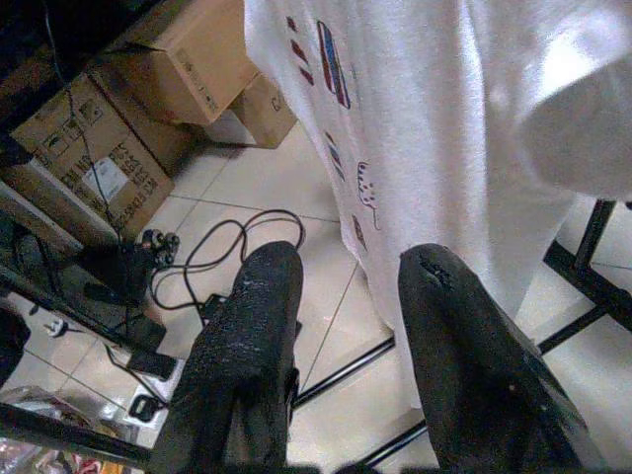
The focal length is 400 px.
The estimated depth of the spot at (x=396, y=458) from the camera is 672 millimeters.
The estimated depth of the spot at (x=291, y=85) from the camera is 440 millimeters.
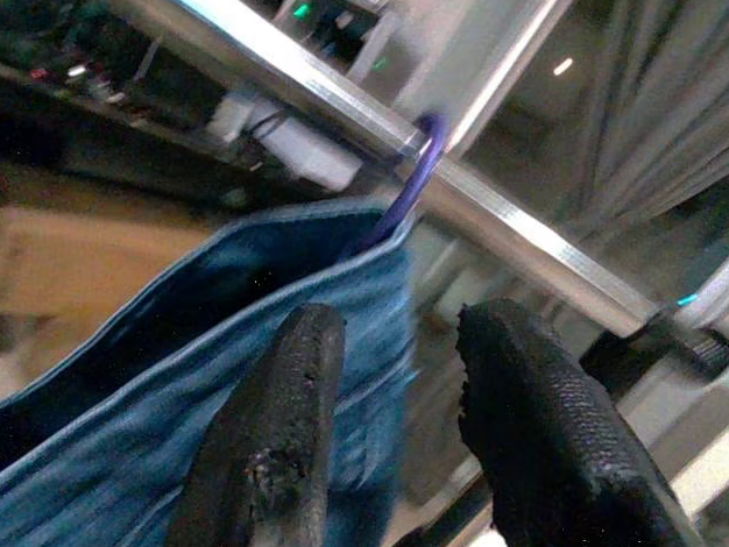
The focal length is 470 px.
The estimated depth of the purple hook at (x=411, y=180) from the camera is 145 millimeters.
The estimated depth of the spot at (x=141, y=128) from the camera is 851 millimeters.
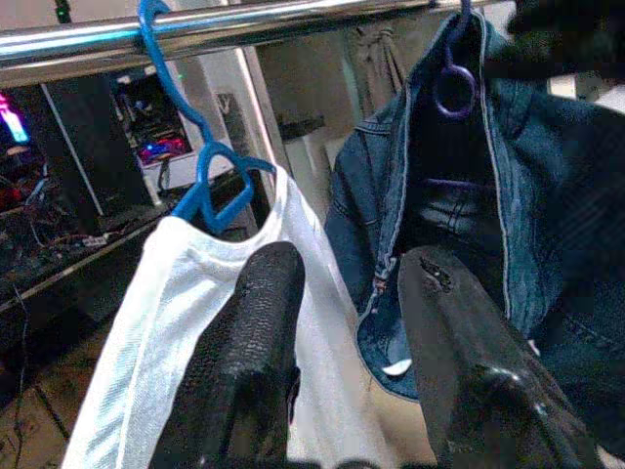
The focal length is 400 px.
The estimated depth of the spot at (x=253, y=337) from the camera is 64 millimeters.
The estimated depth of the spot at (x=234, y=18) from the camera is 222 millimeters.
